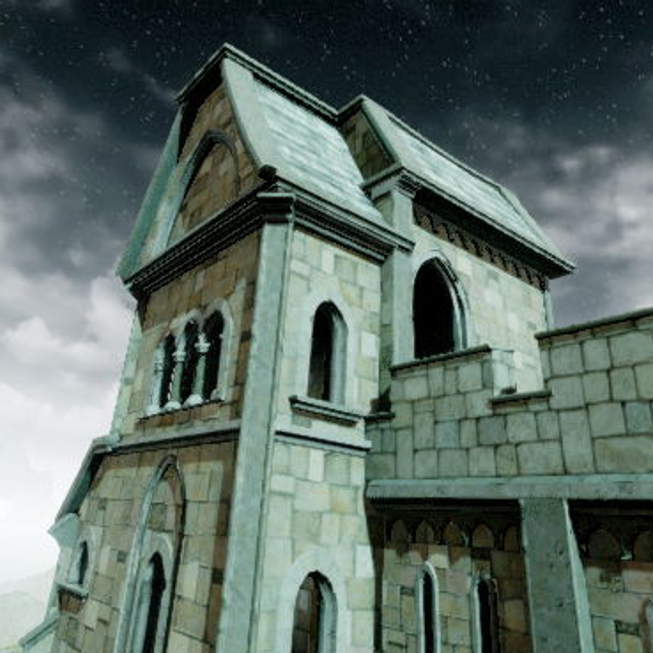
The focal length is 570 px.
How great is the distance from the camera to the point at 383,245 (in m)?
11.3

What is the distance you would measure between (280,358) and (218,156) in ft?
19.8

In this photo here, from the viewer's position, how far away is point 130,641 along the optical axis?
1019 cm

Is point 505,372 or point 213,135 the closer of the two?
point 505,372

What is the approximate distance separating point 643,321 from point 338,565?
5696 mm

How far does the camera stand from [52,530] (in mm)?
13340

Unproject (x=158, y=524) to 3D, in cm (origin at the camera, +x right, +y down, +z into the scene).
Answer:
(-309, 354, 1061)

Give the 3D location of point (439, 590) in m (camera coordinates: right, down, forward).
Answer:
(1.59, 3.72, 8.69)

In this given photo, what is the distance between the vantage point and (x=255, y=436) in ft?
28.6

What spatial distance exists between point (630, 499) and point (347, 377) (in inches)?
187

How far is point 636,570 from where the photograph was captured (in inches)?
270

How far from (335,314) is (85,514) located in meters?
7.73

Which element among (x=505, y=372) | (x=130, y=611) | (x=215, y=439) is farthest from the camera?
(x=130, y=611)

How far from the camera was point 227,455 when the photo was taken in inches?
365

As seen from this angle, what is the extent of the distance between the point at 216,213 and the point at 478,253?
670cm

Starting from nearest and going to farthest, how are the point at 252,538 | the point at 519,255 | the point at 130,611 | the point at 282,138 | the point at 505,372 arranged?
the point at 252,538
the point at 505,372
the point at 130,611
the point at 282,138
the point at 519,255

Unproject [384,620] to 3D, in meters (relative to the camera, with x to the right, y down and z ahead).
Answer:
(0.86, 4.44, 9.31)

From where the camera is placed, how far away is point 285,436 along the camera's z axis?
29.8 ft

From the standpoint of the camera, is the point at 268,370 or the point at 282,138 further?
the point at 282,138

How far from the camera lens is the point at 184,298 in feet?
40.1

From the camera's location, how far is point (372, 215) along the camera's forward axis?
1157cm

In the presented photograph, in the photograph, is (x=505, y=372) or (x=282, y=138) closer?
(x=505, y=372)

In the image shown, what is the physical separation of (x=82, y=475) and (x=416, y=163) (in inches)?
415
